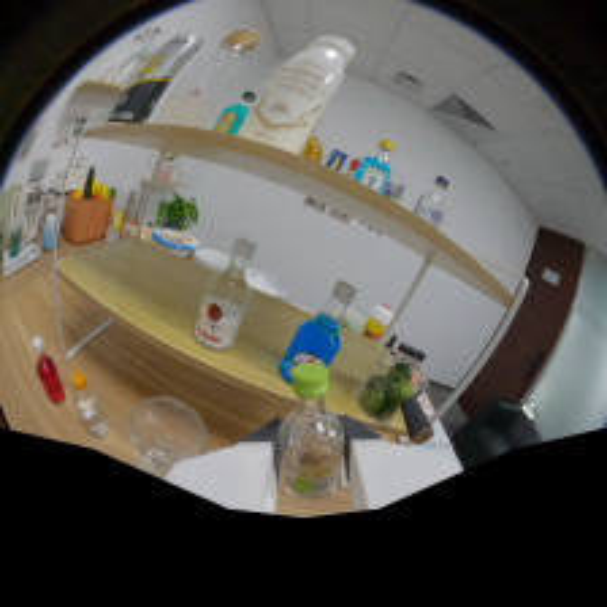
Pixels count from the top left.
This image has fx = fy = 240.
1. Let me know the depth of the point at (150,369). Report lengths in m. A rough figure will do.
0.3
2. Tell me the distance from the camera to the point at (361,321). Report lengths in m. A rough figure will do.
0.7
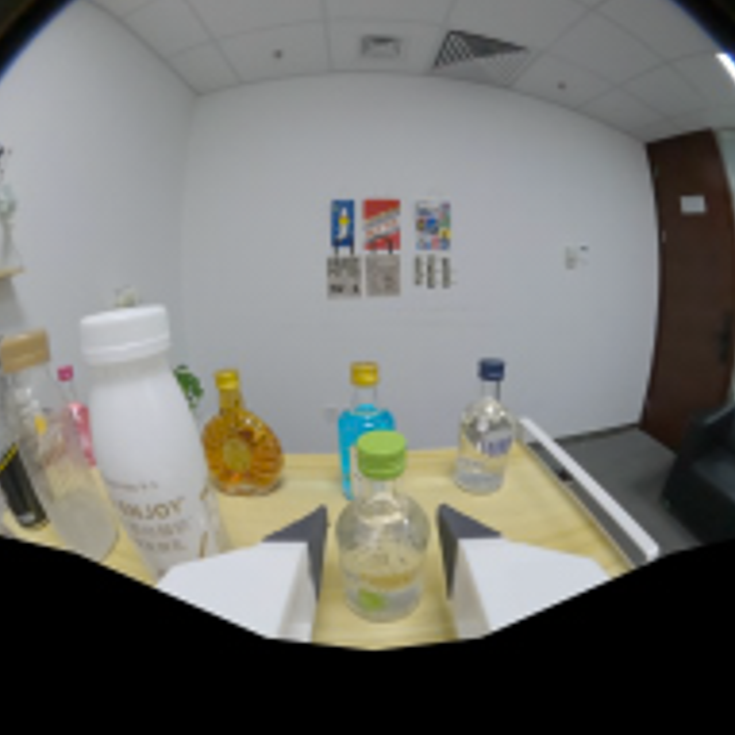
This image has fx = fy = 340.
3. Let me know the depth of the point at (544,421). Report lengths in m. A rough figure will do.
2.2
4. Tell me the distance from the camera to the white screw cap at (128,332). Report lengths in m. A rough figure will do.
0.1
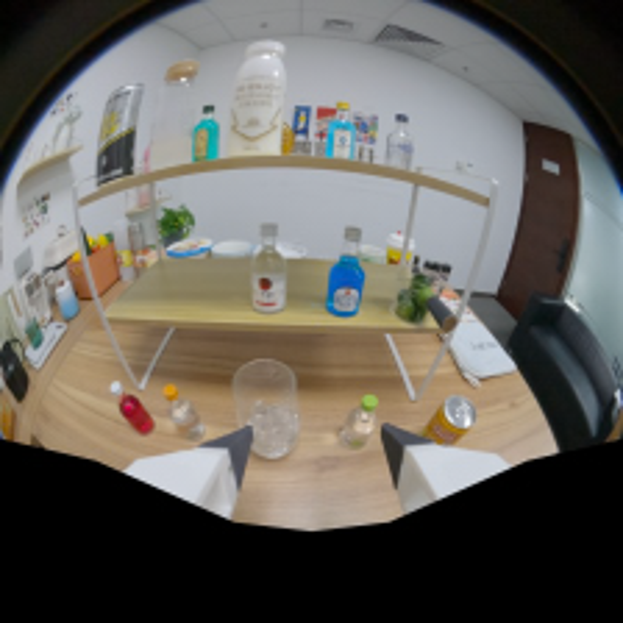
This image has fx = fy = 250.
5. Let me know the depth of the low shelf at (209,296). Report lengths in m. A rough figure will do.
0.3
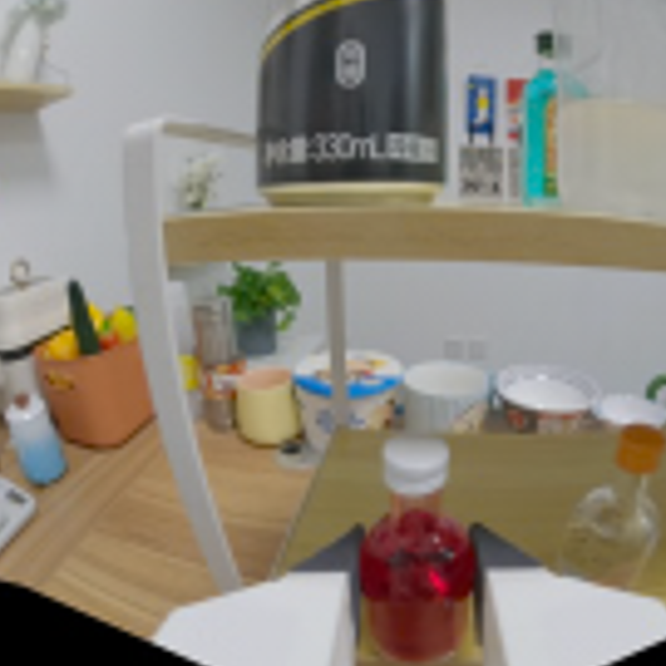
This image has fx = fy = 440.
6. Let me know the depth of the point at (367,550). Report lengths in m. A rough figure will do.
0.1
